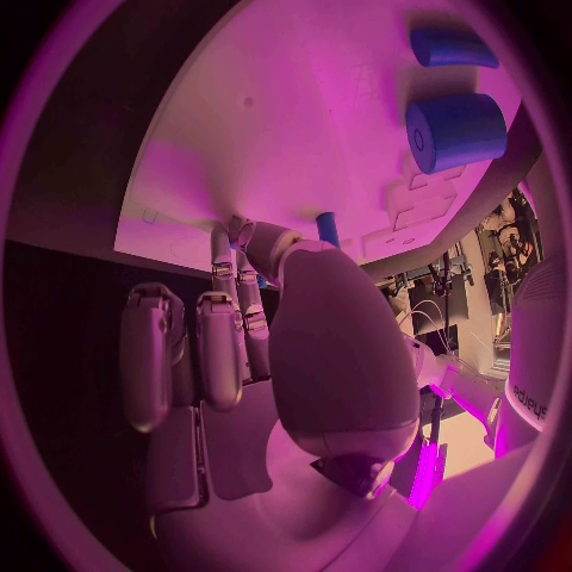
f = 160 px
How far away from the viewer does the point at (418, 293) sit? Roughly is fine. Around 112 centimetres.
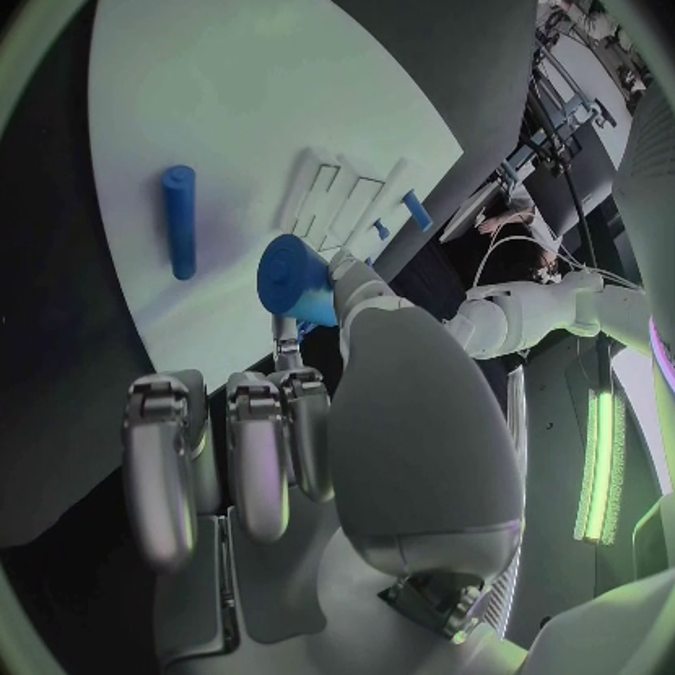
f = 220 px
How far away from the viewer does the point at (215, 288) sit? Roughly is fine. Around 15 centimetres.
